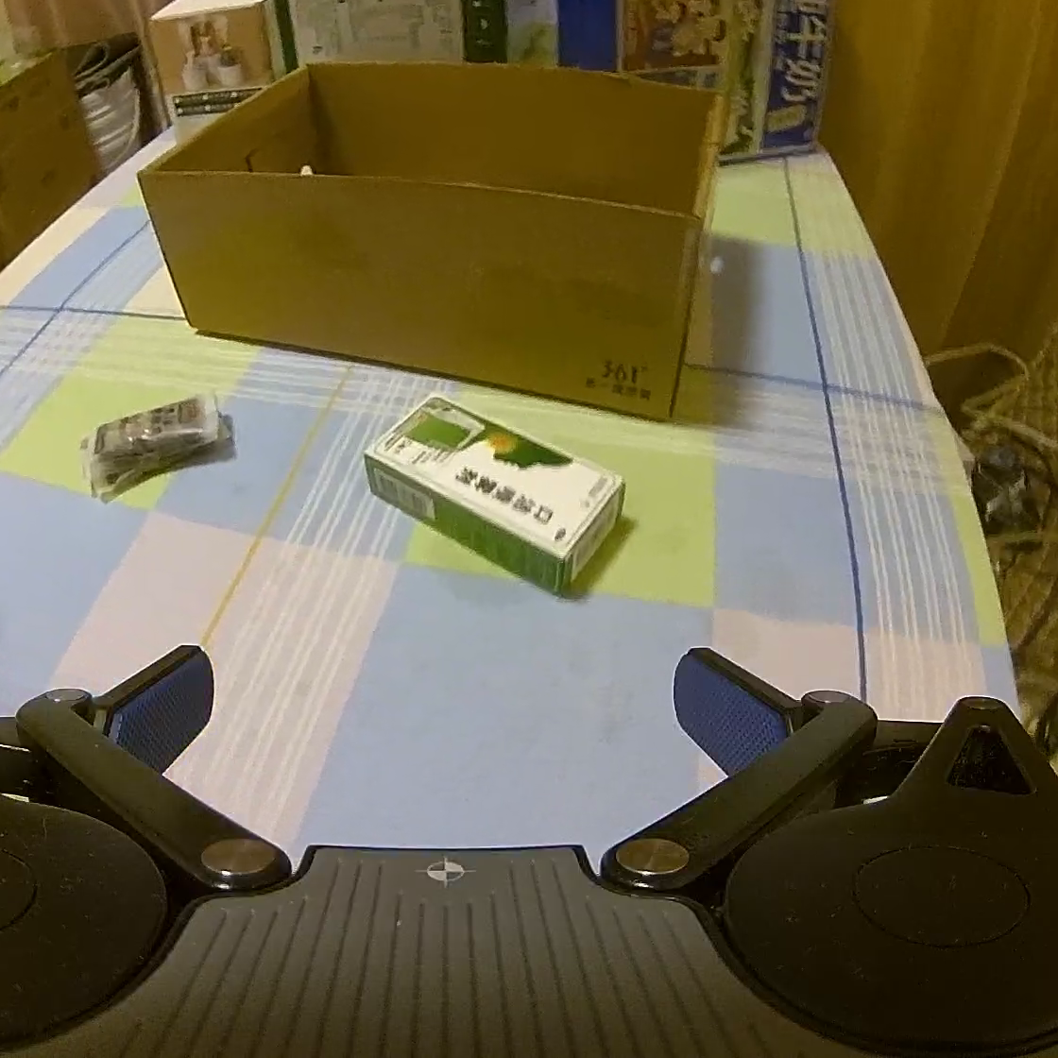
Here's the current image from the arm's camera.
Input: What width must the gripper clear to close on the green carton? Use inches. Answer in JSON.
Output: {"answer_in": 2.4}
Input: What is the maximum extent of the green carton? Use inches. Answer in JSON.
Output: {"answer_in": 4.7}
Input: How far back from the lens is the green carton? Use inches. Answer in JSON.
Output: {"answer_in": 12.6}
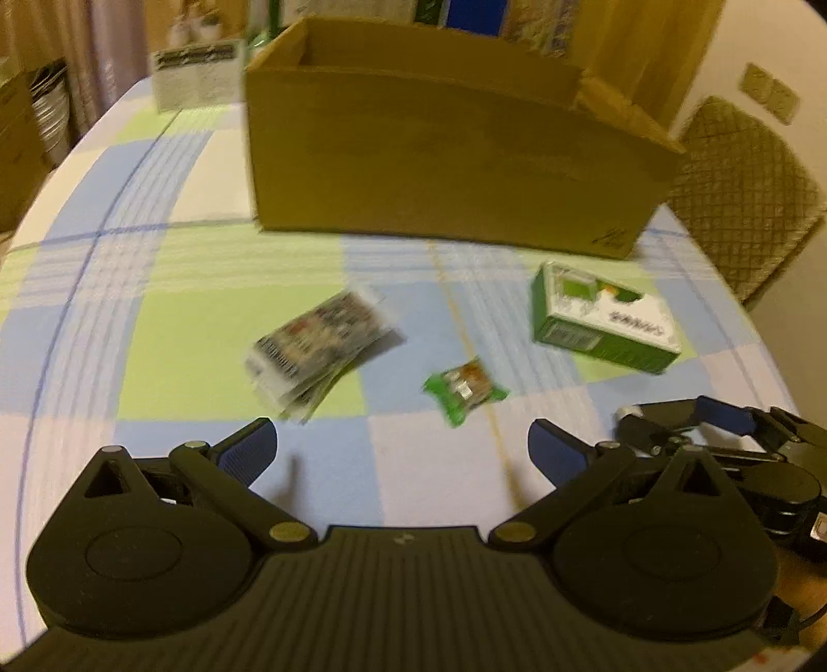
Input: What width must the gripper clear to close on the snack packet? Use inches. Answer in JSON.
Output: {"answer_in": 1.7}
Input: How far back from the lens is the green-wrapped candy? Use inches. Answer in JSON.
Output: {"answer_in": 8.4}
